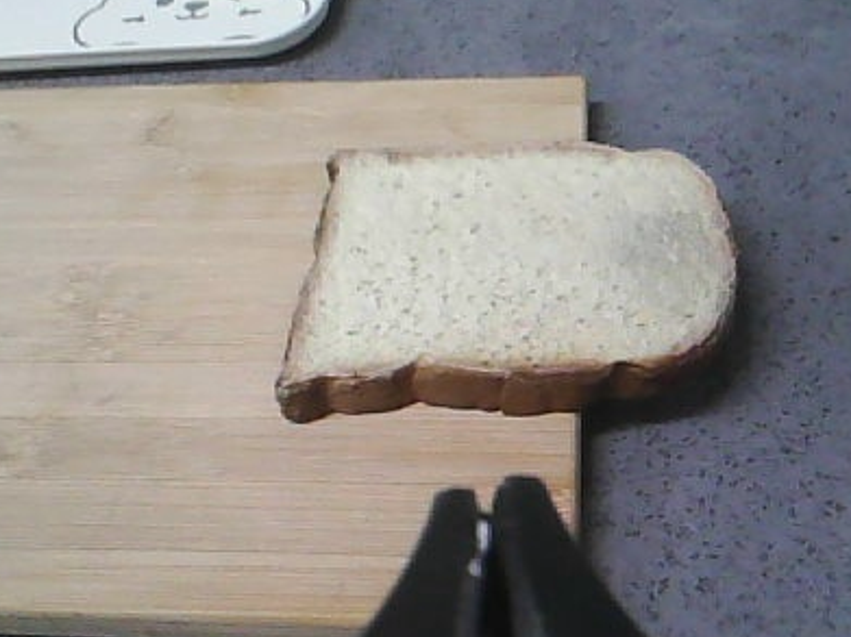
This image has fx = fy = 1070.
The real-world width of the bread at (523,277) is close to 135 mm.
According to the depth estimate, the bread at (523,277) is 335 mm from the camera.
